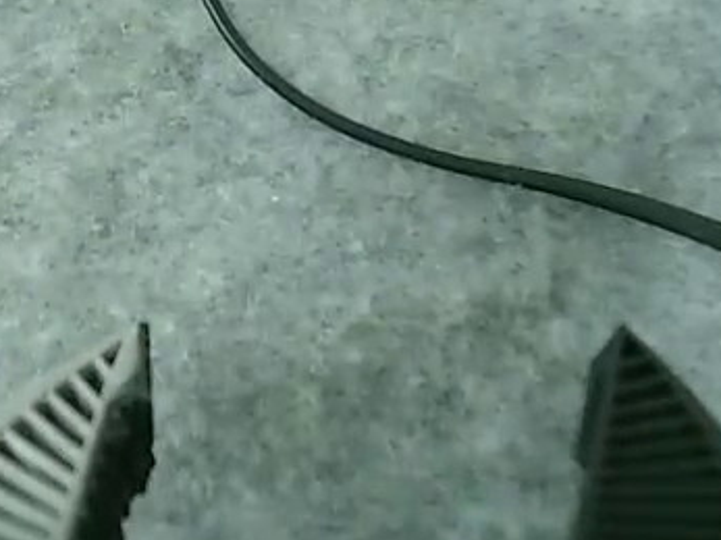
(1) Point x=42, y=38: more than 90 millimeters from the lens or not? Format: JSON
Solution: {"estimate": true}
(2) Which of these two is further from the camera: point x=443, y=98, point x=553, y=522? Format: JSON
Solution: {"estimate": "point x=443, y=98"}
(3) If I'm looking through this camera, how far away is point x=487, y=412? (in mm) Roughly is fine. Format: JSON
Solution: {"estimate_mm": 166}
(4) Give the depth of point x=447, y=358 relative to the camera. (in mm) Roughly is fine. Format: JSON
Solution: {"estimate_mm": 169}
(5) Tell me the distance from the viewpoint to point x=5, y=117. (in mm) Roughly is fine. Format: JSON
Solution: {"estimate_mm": 196}
